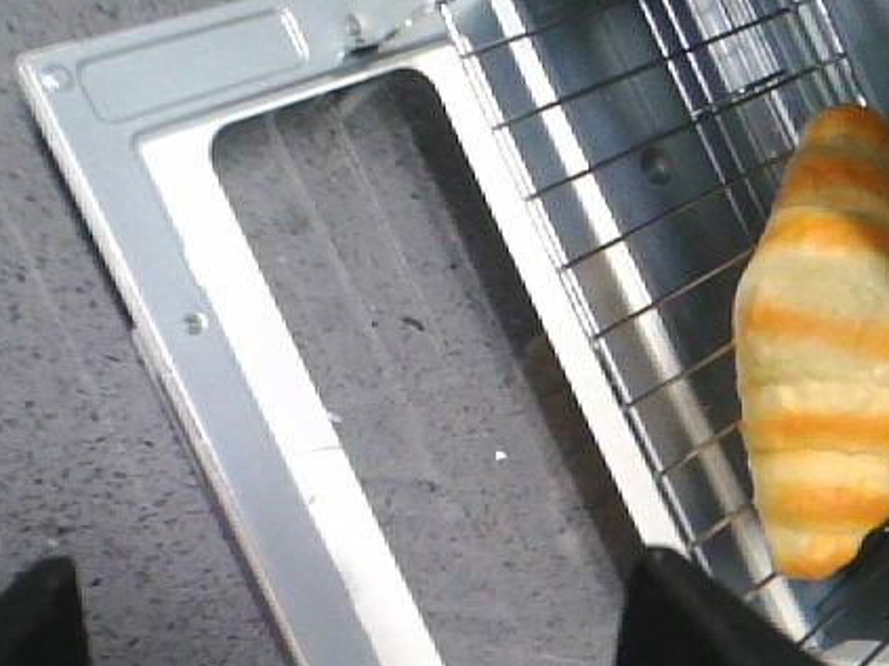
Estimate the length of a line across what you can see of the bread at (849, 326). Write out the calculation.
Actual size: about 13.1 cm
Edge pixels: (812, 121), (884, 520)
Size in the image = sqrt((884 - 812)^2 + (520 - 121)^2) = 405 px
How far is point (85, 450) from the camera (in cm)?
30.1
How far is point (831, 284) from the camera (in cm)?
30.4
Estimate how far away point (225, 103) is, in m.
0.309
